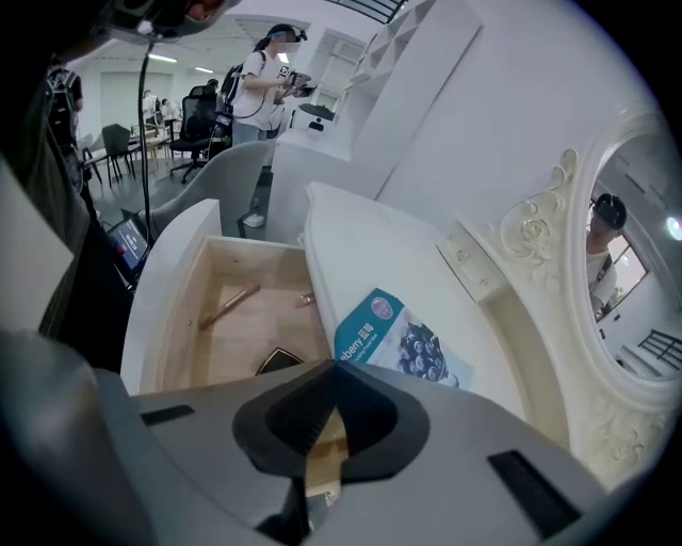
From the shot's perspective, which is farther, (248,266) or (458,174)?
(458,174)

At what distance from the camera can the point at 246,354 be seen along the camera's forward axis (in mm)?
198

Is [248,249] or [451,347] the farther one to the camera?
[248,249]

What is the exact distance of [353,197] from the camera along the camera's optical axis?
0.343m

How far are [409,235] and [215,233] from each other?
0.384 meters

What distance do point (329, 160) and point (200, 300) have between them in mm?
798

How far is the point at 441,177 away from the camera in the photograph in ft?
1.620

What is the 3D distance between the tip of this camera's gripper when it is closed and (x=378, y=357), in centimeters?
4.9

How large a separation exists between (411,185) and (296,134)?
2.659ft

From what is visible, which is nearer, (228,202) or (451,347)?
(451,347)

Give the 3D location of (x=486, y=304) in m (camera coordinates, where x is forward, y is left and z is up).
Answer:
(0.266, -0.310, -0.053)

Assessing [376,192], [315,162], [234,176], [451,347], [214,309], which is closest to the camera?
[451,347]

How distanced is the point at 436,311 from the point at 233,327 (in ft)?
0.945

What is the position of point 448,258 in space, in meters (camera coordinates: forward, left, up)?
(0.311, -0.239, 0.045)

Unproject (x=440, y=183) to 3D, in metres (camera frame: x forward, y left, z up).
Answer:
(0.500, -0.387, 0.362)

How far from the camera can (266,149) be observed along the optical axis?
14.91 inches

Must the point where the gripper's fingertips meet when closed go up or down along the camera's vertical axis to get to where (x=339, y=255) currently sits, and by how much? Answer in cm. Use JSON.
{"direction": "up", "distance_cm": 8.1}

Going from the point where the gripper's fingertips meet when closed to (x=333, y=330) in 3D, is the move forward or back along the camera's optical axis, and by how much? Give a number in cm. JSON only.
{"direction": "forward", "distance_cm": 2.3}

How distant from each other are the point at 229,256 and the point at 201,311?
3.85 inches

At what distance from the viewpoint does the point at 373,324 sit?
0.136 meters

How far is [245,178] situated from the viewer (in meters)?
0.386

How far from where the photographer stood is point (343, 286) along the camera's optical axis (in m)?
0.159

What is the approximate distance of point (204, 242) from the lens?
19.5 centimetres

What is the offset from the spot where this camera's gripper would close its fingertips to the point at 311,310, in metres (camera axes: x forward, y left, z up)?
(0.178, 0.041, -0.004)

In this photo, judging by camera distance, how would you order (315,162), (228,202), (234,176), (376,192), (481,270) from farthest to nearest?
(376,192) > (315,162) > (228,202) > (234,176) > (481,270)

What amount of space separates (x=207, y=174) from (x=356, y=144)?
0.671 metres

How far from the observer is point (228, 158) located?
10.93 inches
